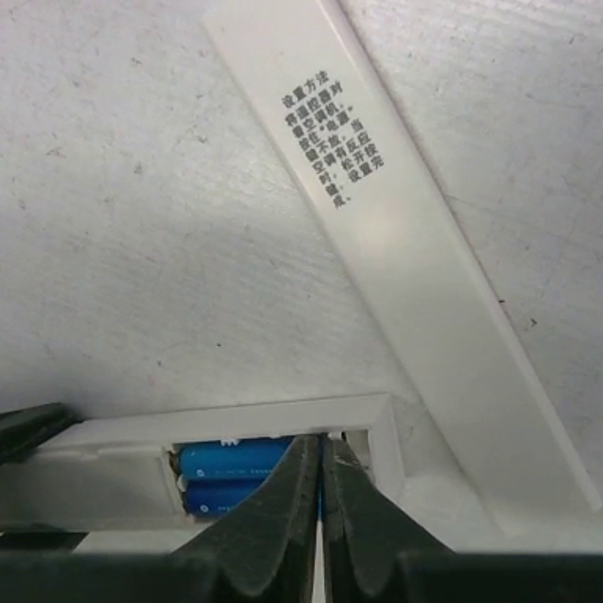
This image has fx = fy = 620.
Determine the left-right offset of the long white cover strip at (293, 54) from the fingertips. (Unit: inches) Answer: left: 0.2
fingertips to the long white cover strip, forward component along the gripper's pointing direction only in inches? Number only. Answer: 2.2
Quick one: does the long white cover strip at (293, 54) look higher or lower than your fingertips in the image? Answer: higher
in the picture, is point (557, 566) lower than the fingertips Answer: yes
